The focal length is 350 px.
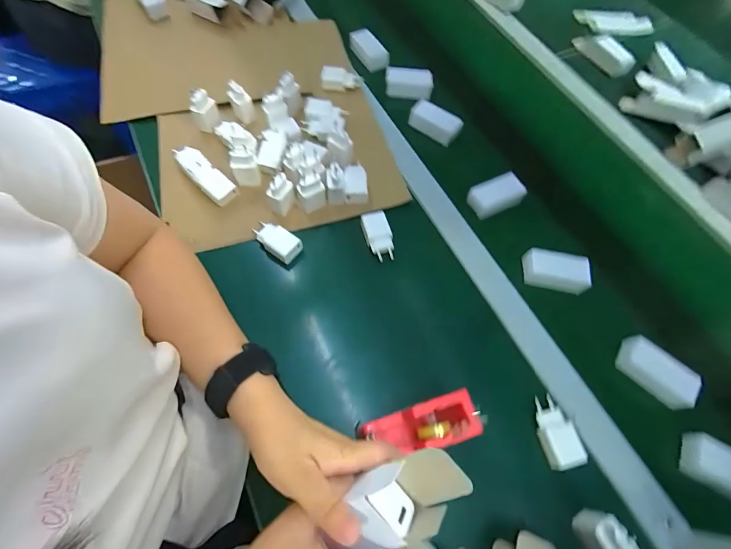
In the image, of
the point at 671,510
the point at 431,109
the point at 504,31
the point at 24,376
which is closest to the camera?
the point at 24,376

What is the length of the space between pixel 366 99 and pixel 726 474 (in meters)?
0.778

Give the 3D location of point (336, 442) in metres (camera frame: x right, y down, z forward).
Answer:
(-0.021, 0.124, 0.261)

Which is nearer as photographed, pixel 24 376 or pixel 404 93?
pixel 24 376

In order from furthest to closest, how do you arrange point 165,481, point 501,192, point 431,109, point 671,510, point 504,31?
1. point 504,31
2. point 431,109
3. point 501,192
4. point 671,510
5. point 165,481

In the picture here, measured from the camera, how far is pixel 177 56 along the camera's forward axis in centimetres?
84.6

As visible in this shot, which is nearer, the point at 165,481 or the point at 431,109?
the point at 165,481

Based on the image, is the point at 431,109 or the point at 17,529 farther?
the point at 431,109

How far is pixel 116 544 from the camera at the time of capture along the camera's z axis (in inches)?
7.18

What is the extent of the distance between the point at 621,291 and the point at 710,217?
0.628 feet

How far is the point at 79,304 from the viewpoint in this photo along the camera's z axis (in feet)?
0.551

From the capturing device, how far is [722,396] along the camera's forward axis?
0.642 m

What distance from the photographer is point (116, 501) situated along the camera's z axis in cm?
18.7

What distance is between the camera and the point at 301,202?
23.28 inches

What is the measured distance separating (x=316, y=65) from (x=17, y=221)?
2.607 ft

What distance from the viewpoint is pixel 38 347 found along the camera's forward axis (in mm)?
149

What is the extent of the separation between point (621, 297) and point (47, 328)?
895 mm

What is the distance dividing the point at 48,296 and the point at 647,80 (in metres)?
1.021

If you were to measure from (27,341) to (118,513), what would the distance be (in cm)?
10.9

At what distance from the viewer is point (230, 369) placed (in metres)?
0.271

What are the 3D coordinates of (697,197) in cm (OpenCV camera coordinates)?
(61.5, -14.3, 66.4)

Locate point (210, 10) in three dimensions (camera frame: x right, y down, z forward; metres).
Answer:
(-0.338, -0.571, 0.764)

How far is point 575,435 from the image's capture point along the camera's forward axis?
443mm
